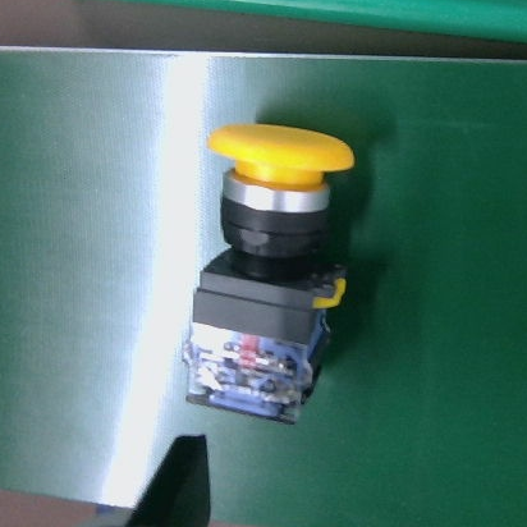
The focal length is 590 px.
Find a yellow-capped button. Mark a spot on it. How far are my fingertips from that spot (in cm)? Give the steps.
Where the fingertips would meet: at (384, 444), depth ≈ 16.0 cm
Yellow-capped button: at (270, 154), depth ≈ 14.4 cm
Ahead = object depth - fingertip depth = 14.4 - 16.0 = -1.6 cm
Right of the fingertips ≈ -2.9 cm
Down from the fingertips ≈ -7.6 cm
Distance = √(ahead² + right² + down²) = √((-1.6)² + (-2.9)² + (-7.6)²) = 8.3 cm
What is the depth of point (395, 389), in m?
0.185
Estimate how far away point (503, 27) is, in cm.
20.4
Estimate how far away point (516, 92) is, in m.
0.167
